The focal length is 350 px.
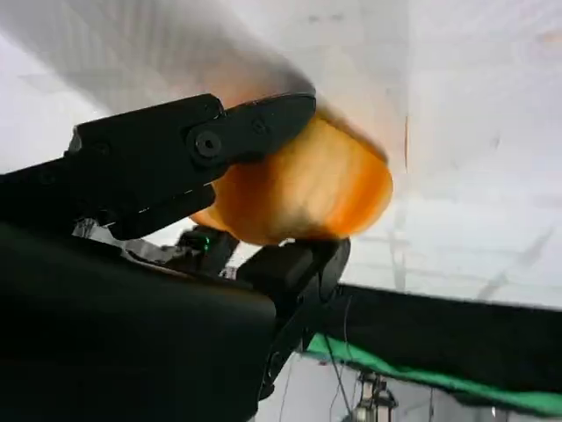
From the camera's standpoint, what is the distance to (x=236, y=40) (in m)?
0.11

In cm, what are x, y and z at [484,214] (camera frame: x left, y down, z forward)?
(-11.0, 0.0, 18.6)

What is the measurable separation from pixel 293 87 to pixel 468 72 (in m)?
0.06

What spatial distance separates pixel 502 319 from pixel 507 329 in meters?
0.02

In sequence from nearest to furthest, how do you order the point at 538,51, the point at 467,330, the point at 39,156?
the point at 538,51 → the point at 39,156 → the point at 467,330

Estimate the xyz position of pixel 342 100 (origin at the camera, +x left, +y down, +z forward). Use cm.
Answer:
(-2.2, -4.1, 12.4)

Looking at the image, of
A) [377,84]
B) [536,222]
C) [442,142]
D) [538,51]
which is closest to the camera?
[538,51]

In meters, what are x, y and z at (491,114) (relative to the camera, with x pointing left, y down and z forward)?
(-0.070, -0.033, 0.114)

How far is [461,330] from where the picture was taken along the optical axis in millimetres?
645

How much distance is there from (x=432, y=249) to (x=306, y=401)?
117.2 centimetres

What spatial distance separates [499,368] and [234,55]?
28.55 inches

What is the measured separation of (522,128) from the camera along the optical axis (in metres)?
0.12

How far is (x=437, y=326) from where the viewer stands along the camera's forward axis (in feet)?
2.17

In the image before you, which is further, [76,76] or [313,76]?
[76,76]

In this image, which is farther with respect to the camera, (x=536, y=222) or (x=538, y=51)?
(x=536, y=222)

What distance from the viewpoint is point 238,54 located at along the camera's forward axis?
113 millimetres

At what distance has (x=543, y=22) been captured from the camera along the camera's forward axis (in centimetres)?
8.2

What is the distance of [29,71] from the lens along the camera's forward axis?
149 mm

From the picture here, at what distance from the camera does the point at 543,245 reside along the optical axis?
211 mm

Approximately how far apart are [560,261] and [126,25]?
28.3 centimetres

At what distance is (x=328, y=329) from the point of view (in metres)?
0.75

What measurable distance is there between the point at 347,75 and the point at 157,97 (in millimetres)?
82

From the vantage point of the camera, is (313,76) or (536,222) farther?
(536,222)
